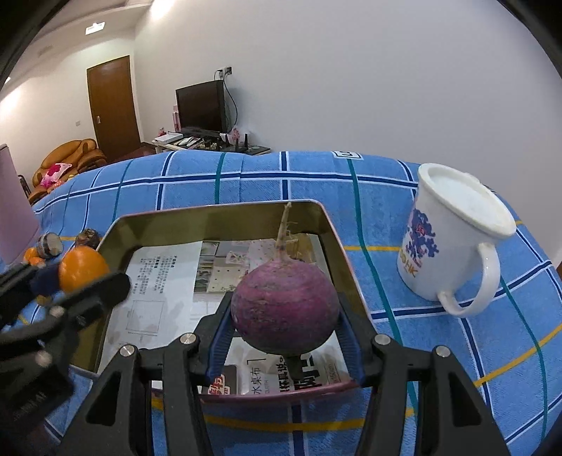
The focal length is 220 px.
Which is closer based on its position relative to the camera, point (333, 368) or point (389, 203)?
point (333, 368)

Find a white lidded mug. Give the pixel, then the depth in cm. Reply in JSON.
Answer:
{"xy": [453, 238], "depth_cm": 11.4}

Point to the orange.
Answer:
(82,268)

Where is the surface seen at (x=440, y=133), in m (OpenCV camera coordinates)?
(0.714, -0.495, 0.691)

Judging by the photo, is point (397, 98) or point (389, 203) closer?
point (389, 203)

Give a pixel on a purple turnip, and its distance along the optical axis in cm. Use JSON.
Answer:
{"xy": [285, 308], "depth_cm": 8.3}

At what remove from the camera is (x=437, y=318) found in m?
0.145

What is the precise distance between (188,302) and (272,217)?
104 millimetres

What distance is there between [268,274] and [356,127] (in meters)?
1.149

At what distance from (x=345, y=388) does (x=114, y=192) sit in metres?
0.339

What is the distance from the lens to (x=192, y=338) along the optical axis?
7.4 centimetres

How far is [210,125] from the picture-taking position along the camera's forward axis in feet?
5.026

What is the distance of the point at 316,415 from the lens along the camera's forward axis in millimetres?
99

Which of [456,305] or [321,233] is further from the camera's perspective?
[321,233]

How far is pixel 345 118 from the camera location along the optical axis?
98.5 centimetres

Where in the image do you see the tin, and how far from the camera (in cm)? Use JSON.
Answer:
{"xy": [217, 214], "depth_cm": 18.6}

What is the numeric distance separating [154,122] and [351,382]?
12.520 ft

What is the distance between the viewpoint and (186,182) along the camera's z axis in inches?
9.12

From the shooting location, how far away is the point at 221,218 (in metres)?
0.189

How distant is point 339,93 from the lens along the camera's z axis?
91.9 centimetres

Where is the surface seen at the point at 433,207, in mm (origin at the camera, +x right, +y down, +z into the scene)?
(104, -24, 121)

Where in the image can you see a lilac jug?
(14, 225)
